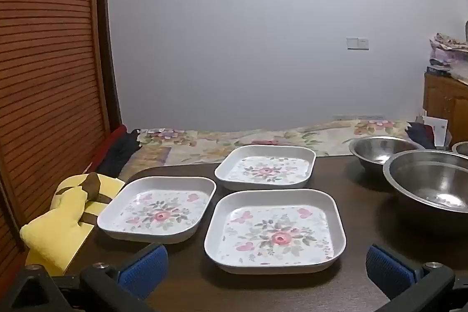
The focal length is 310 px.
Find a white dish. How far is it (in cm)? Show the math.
Position in the image: (261, 232)
Edge pixels: (207, 233), (343, 230)
Size in the image = sqrt((343 - 207)**2 + (233 - 230)**2) = 136 px
True size ~ 15.5 cm
Distance from the camera = focal length * true size / size in the image = 310 * 15.5 / 136 = 35.3 cm
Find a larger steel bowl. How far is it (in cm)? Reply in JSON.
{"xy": [445, 193], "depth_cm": 41.1}
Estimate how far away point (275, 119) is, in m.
2.382
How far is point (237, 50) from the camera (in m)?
2.150
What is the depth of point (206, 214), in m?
0.414
